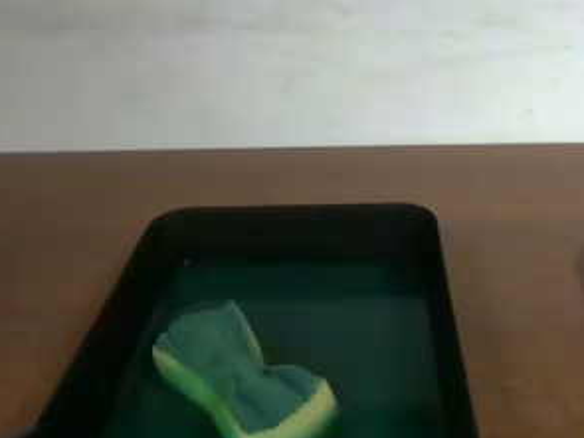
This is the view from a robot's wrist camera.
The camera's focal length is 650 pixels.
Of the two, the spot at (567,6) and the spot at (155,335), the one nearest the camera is the spot at (155,335).
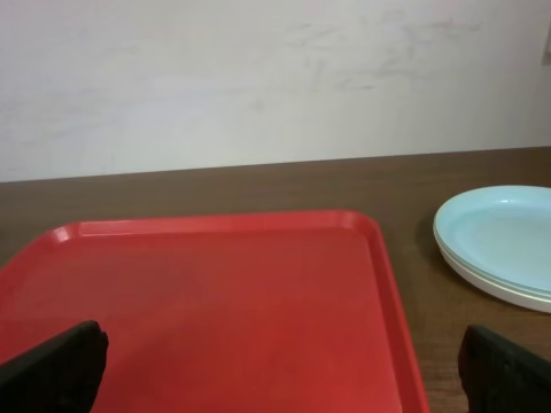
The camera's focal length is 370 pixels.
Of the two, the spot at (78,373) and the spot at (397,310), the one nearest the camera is the spot at (78,373).
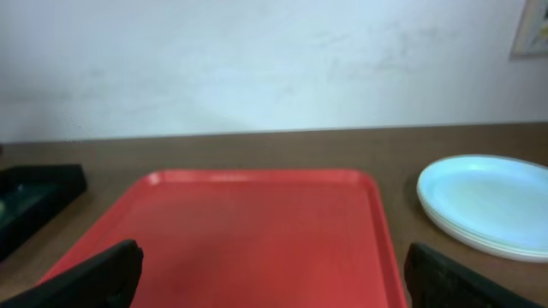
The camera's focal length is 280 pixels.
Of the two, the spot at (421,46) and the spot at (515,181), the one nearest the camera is the spot at (515,181).
